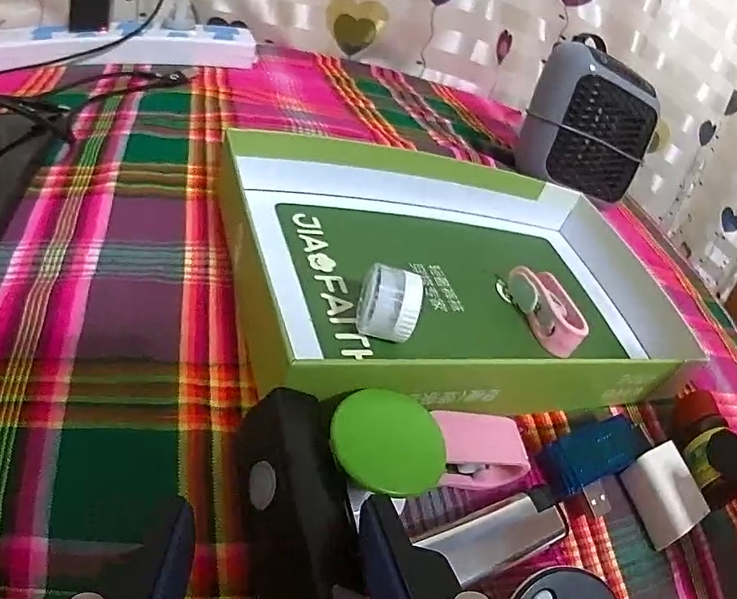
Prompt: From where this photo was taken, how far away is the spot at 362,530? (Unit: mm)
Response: Approx. 101 millimetres.

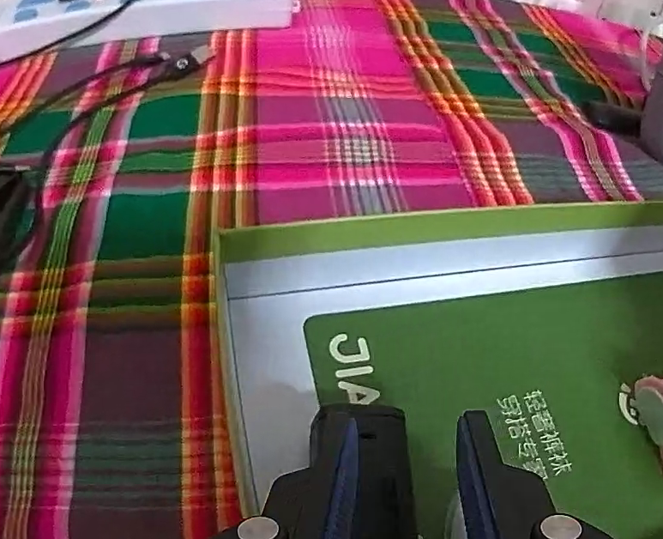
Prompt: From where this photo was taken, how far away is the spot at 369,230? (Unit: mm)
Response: Approx. 174 millimetres.

